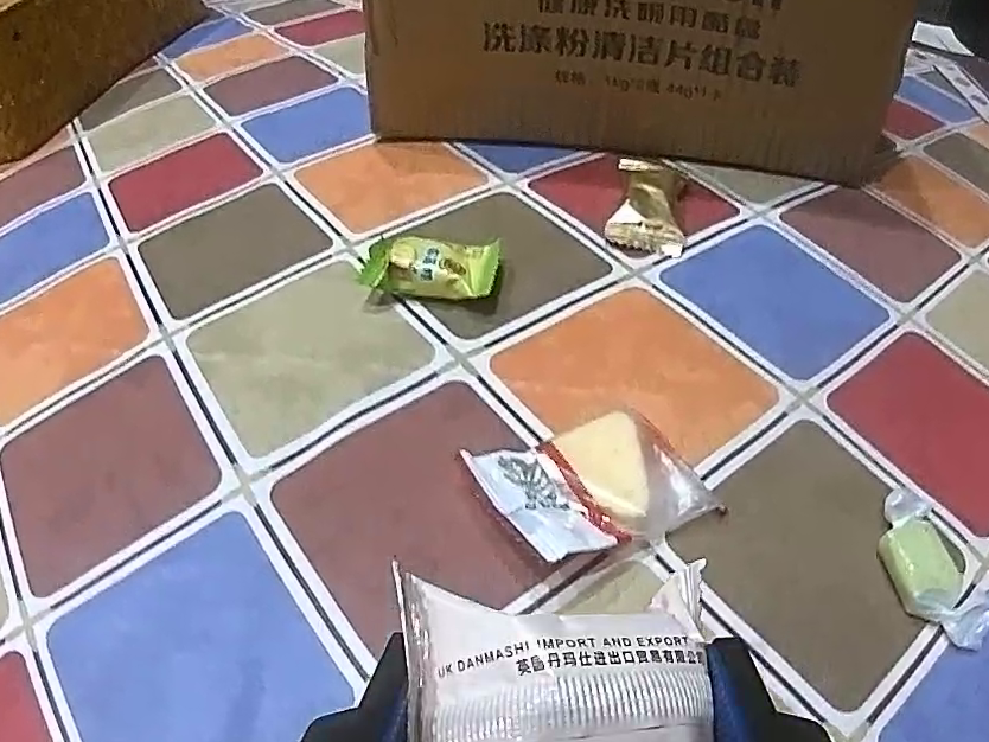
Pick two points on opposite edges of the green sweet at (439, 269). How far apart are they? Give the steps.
Physical size: about 4.8 cm
Edge pixels: (358, 268), (503, 270)
Apparent size = sqrt((503 - 358)^2 + (270 - 268)^2) = 145 px
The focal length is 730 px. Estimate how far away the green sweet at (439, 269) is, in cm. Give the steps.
Distance from the camera = focal length * physical size / apparent size = 730 * 4.8 / 145 = 24.2 cm
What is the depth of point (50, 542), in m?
0.169
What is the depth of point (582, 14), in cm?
25.1
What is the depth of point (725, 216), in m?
0.282
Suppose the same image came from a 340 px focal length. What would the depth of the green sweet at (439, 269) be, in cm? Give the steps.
Distance from the camera = focal length * physical size / apparent size = 340 * 4.8 / 145 = 11.3 cm
